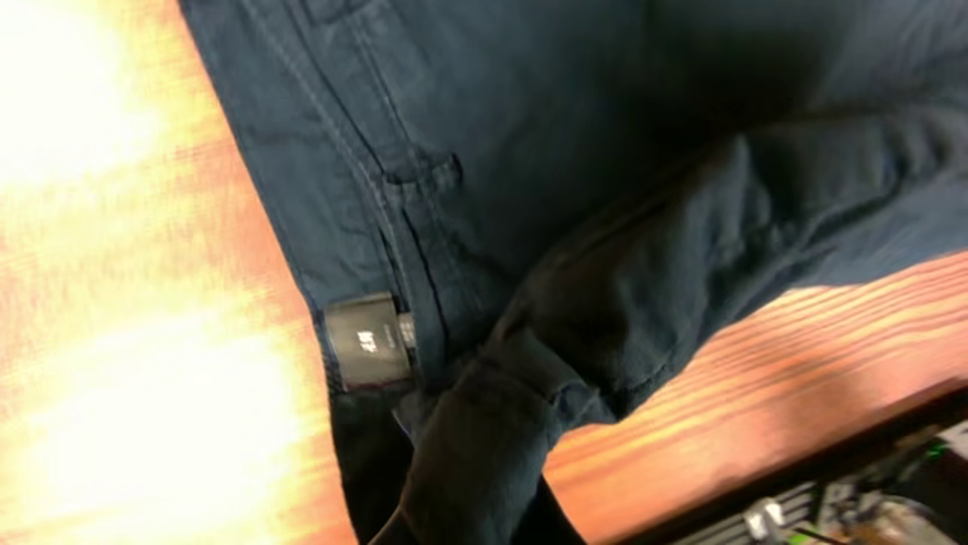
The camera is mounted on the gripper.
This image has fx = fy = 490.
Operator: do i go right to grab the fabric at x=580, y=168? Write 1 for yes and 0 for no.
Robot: 1
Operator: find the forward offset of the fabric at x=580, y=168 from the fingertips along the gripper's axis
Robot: Around 16.1 cm.
